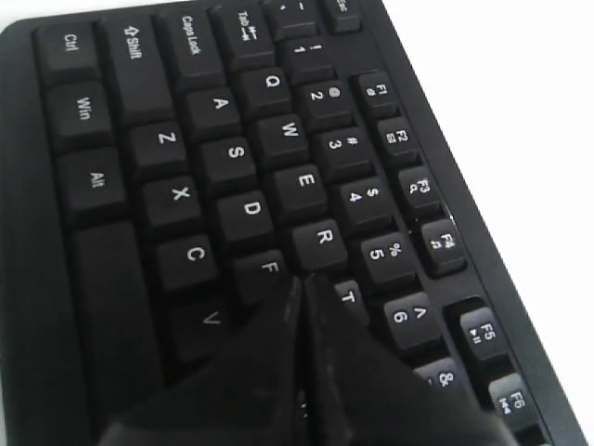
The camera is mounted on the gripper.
fingertip-to-keyboard at pixel [187, 139] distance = 68 mm
